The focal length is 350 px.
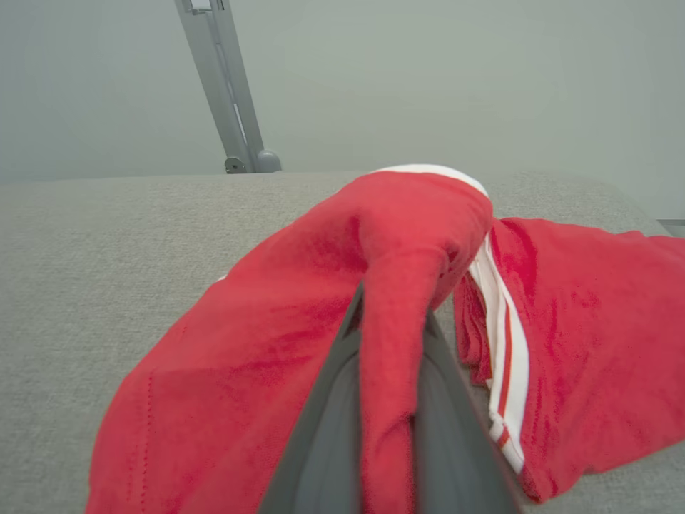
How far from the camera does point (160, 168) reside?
0.652 meters

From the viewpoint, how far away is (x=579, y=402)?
0.155m

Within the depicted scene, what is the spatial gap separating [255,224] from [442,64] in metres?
0.385

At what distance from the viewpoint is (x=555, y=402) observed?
0.509 ft

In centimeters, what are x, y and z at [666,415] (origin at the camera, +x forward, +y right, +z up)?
(15.4, 15.9, -7.8)

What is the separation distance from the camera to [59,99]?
1.874ft

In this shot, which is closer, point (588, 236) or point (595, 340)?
point (595, 340)

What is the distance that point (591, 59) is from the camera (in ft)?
1.514

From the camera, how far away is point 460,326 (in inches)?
7.97

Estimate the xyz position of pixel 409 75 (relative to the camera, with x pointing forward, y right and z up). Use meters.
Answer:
(0.504, 0.099, 0.266)

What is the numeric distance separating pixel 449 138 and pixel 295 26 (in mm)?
279

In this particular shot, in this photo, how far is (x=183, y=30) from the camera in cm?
49.9

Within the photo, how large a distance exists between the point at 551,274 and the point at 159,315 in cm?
24.3

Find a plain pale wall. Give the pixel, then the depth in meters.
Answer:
(526, 79), 0.490 meters

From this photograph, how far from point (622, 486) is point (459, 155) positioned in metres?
0.515

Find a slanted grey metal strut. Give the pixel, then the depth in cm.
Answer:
(224, 99), 56.0 cm

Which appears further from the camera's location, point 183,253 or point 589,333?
point 183,253

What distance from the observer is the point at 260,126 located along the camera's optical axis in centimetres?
58.1
